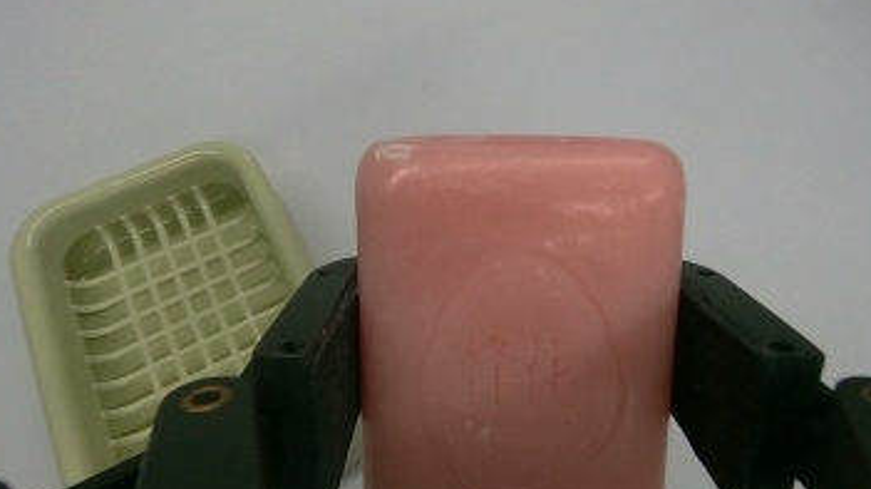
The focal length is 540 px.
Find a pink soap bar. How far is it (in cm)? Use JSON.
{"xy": [519, 239], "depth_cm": 7.8}
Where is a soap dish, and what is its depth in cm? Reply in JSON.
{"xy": [160, 261], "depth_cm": 19.2}
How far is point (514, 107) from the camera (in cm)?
24.3
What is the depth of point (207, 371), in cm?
17.7
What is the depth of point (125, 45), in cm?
25.0
